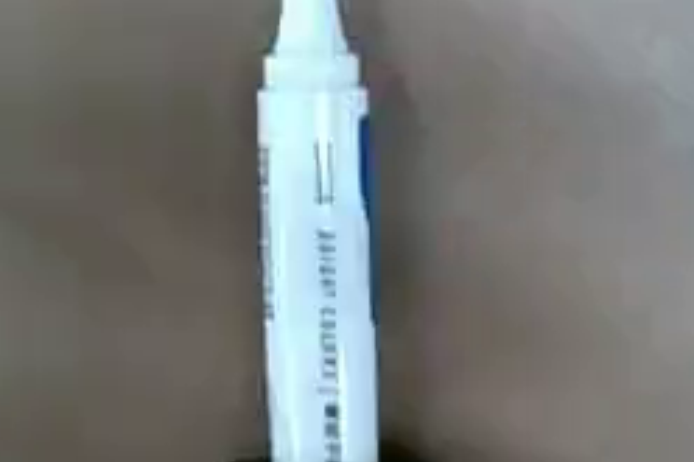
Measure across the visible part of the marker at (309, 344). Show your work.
Actual span ≈ 1.4 cm
Endpoints: (263, 346), (375, 343)
Span in the image = √((375 − 263)² + (346 − 343)²) = 112 px
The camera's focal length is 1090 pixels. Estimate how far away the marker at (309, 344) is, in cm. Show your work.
Depth = focal length × actual span ÷ span in the image = 1090 × 1.4 ÷ 112 = 13.6 cm
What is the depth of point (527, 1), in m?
0.15
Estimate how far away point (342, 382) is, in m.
0.13
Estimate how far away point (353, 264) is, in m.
0.13
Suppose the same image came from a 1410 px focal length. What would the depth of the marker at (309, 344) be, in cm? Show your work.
Depth = focal length × actual span ÷ span in the image = 1410 × 1.4 ÷ 112 = 17.6 cm
